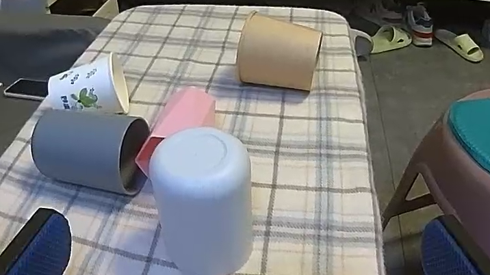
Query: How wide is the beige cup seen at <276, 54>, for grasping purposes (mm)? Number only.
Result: 89
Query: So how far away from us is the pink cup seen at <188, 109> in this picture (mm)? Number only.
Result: 393
